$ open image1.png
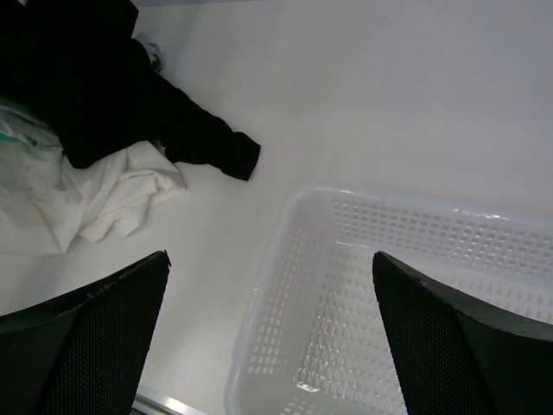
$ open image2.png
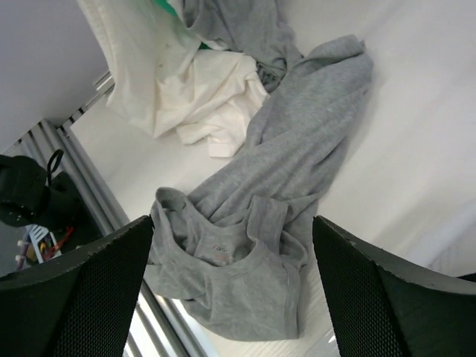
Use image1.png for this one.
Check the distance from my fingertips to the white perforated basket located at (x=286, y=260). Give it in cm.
23.0
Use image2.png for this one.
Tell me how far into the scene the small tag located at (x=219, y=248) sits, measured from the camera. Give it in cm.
34.7
